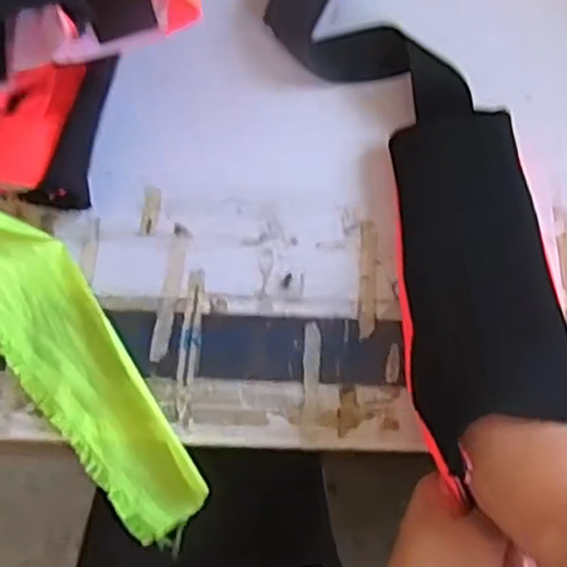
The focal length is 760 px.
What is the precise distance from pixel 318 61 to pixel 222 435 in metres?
0.244

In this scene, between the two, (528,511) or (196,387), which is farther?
(196,387)

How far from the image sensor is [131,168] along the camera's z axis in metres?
0.492

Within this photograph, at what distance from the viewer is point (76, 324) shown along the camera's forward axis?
47.0cm

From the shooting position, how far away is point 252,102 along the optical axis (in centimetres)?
49.6

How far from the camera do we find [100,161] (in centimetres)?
49.4

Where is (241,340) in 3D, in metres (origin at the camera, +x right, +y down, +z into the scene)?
(-0.024, 0.032, 0.458)

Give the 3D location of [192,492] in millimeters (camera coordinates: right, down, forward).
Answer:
(-47, 110, 431)

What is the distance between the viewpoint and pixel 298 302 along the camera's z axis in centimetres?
45.9

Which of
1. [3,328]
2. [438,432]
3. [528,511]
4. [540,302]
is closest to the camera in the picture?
[528,511]

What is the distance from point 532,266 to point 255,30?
24.3 cm

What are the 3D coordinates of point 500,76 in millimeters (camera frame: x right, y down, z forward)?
(144, -137, 483)

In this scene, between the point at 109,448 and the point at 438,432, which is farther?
the point at 109,448

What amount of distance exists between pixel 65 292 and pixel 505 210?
26.7 cm

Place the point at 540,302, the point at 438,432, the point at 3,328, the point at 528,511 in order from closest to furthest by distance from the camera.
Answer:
the point at 528,511 < the point at 438,432 < the point at 540,302 < the point at 3,328

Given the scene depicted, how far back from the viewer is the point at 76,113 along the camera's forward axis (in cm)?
46.1

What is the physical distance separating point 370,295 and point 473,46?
187mm

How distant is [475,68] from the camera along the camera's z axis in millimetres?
485

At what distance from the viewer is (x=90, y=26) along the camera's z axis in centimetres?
42.2

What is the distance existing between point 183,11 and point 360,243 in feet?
0.558

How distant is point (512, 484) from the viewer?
345 millimetres

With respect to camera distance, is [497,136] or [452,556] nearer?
[452,556]

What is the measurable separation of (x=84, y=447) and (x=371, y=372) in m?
0.162
